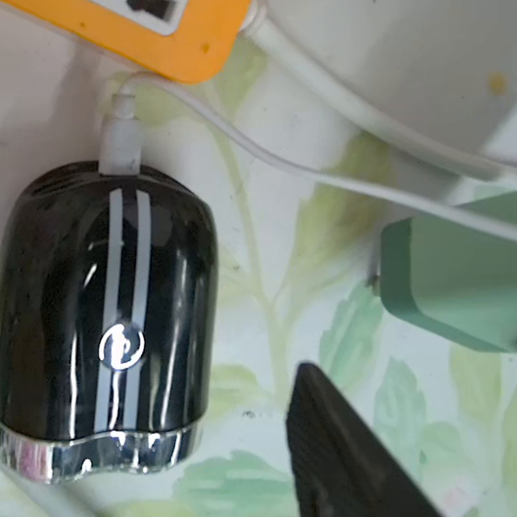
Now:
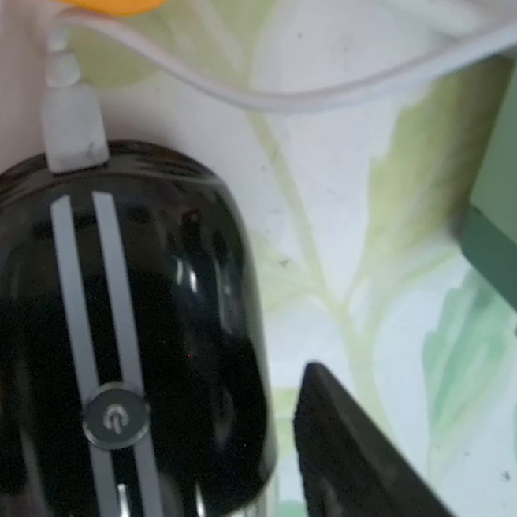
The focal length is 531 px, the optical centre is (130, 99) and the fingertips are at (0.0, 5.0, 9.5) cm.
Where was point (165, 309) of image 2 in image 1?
[169, 276]
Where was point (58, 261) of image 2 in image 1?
[109, 231]
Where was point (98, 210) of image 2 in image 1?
[138, 203]
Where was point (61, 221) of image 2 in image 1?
[115, 205]
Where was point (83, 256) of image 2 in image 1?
[124, 231]
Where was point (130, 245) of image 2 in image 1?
[155, 230]
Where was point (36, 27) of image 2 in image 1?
[94, 76]
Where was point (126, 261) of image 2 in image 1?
[151, 240]
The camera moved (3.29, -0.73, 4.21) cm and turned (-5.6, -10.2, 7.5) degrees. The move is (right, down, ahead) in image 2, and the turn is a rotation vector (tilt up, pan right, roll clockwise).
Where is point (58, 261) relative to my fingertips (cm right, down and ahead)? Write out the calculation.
Match in image 1: (109, 231)
Lens distortion: small
Corrected for the turn = (109, 231) rotated by (5.6, 10.2, -7.5) degrees = (217, 174)
Shift in x = 217 − 58 = 159 px
Pixels from centre = 217 − 130 = 87 px
Depth = (focal length × move right − pixels from centre × move ahead) / shift = (531 × 3.29 − 87 × 4.21) / 159 = (1746.99 − 366.27) / 159 = 1380.72 / 159 = 8.7 cm
Right of the camera ≈ -1.2 cm
Down from the camera ≈ 2.5 cm
Offset = (right, down, depth) − fingertips = (-1.2, 2.5, 8.7) − (0.0, 5.0, 9.5) = (-1.2, -2.5, -0.8) cm
Between the fingers? no
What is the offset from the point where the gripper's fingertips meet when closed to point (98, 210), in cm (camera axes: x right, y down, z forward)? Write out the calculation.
Match in image 1: (138, 203)
Lens distortion: small
Corrected for the turn = (138, 203) rotated by (5.6, 10.2, -7.5) degrees = (243, 143)
Shift in x = 243 − 98 = 145 px
Pixels from centre = 243 − 130 = 113 px
Depth = (focal length × move right − pixels from centre × move ahead) / shift = (531 × 3.29 − 113 × 4.21) / 145 = (1746.99 − 475.73) / 145 = 1271.26 / 145 = 8.8 cm
Right of the camera = (x − centre x) × depth / focal length = (98 − 130) × 8.8 / 531 = -0.5 cm
Down from the camera = (y − centre y) × depth / focal length = (210 − 99) × 8.8 / 531 = 1.8 cm
Offset = (right, down, depth) − fingertips = (-0.5, 1.8, 8.8) − (0.0, 5.0, 9.5) = (-0.5, -3.2, -0.7) cm
Between the fingers? no
